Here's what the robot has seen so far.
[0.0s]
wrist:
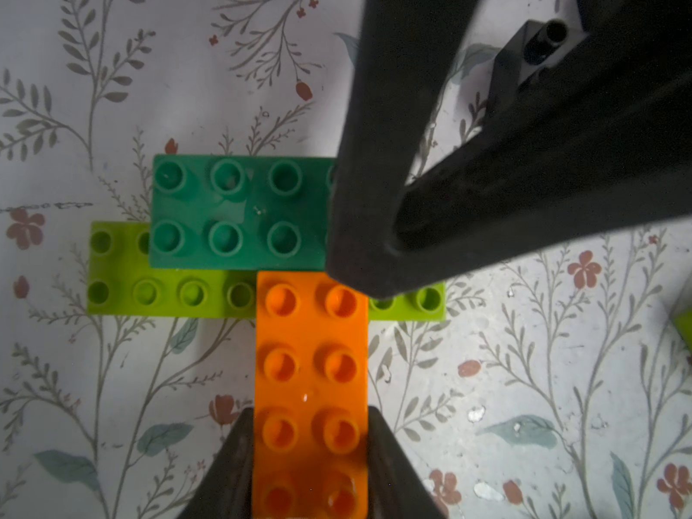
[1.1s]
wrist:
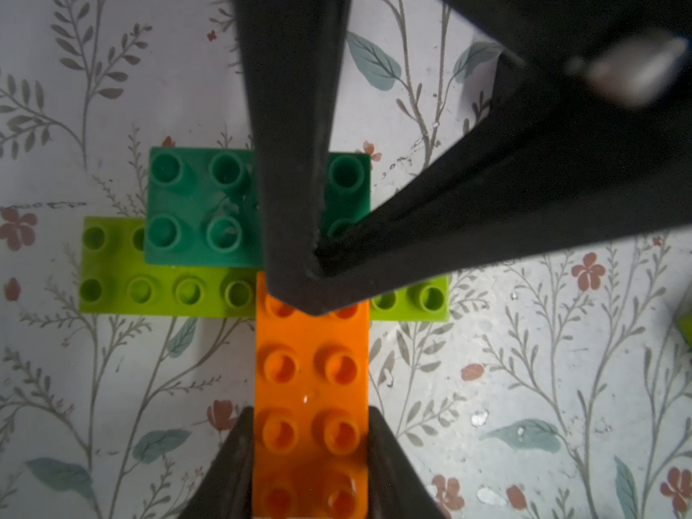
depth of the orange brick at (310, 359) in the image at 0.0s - 0.078 m.
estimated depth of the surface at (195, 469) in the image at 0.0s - 0.110 m.
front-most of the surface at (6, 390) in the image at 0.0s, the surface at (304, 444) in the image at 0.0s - The surface at (304, 444) in the image at 0.0s.
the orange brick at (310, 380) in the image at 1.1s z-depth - 0.078 m.
